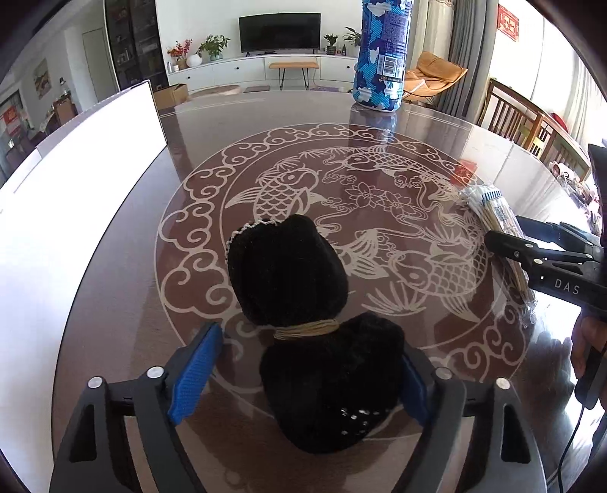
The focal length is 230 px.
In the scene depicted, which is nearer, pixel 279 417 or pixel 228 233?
pixel 279 417

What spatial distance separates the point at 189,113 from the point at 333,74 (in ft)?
7.995

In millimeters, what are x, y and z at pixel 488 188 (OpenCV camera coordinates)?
(189, -75, 166)

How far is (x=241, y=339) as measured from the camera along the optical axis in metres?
0.119

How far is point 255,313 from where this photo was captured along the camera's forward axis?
108 millimetres

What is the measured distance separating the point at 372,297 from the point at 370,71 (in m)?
0.352

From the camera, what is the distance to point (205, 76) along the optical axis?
1889 millimetres

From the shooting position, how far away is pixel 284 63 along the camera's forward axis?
1712mm

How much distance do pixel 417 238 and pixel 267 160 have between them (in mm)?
155

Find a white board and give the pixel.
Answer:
(76, 171)

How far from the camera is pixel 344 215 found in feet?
0.558

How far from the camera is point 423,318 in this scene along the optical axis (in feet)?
0.407

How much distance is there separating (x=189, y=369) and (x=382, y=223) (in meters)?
0.156

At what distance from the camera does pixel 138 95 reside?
16.5 centimetres

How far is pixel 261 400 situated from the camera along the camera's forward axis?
10.1 cm

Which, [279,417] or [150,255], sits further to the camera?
[150,255]

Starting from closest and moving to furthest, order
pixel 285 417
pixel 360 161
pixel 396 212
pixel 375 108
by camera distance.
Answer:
pixel 285 417
pixel 396 212
pixel 360 161
pixel 375 108

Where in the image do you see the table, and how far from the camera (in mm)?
(125, 243), 157 mm

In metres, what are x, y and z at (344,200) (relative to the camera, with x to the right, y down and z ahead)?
(0.037, -0.051, 0.180)
